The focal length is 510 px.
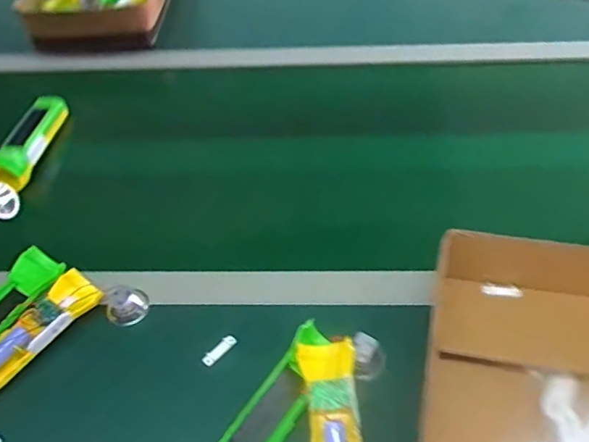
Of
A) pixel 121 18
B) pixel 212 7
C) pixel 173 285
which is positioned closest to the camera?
pixel 173 285

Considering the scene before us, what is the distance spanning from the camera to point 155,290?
0.595 m

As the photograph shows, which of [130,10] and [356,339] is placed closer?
[356,339]

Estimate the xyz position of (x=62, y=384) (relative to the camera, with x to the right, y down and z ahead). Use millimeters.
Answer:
(-235, 166, 525)

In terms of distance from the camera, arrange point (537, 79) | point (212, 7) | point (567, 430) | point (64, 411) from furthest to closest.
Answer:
point (212, 7), point (537, 79), point (64, 411), point (567, 430)

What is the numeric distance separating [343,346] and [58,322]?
0.291 metres

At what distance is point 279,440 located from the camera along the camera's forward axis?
465mm

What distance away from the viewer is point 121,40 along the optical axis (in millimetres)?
878

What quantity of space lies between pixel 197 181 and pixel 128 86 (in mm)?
190

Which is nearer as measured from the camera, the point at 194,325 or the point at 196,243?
the point at 194,325

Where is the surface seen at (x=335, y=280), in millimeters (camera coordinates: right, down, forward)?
(47, 68, 575)

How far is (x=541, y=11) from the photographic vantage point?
97.1cm

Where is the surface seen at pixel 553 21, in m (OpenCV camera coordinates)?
(0.495, -0.382, 0.953)

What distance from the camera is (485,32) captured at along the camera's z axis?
995 millimetres

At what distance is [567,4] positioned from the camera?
0.956m

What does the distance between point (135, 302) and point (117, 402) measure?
103 millimetres

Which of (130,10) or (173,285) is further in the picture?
(130,10)

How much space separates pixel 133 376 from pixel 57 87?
0.497 m

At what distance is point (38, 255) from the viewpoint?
0.595m

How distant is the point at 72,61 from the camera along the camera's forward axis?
2.836ft

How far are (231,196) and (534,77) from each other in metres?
0.534

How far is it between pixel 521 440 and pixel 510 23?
32.52 inches

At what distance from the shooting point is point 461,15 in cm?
101.1
